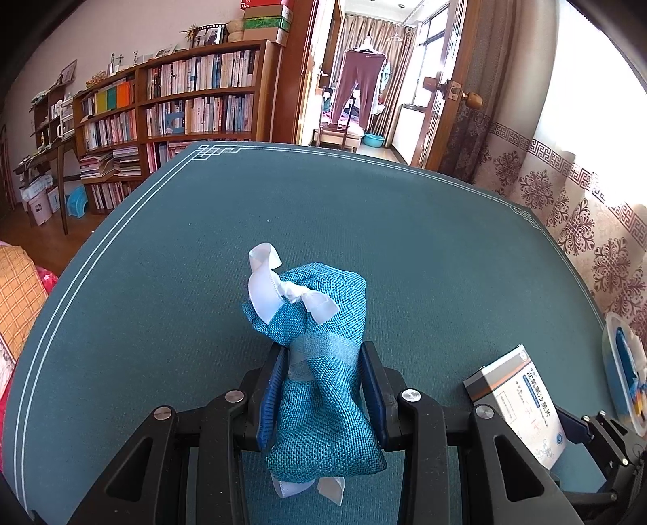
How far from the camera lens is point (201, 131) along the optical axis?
1.050 m

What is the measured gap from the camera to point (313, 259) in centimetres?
20.3

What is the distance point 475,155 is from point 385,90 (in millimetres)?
3708

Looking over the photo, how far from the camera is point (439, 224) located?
0.922 feet

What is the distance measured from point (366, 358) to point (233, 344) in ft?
0.275

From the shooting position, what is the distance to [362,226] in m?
0.247

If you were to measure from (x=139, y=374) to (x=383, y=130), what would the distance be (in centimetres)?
447.5

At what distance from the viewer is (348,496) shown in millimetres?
91

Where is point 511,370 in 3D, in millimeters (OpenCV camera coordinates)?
(128, 59, 129)

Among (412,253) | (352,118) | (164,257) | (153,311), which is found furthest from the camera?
(352,118)

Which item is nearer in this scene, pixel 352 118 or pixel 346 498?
pixel 346 498

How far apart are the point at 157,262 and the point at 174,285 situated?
3.5 centimetres

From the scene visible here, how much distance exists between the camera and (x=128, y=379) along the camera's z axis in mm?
108

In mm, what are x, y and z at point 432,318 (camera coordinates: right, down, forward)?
(83, 26, 180)

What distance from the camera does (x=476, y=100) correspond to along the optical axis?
465 mm

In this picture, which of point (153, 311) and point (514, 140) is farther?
point (514, 140)

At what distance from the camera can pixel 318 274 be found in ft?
0.390
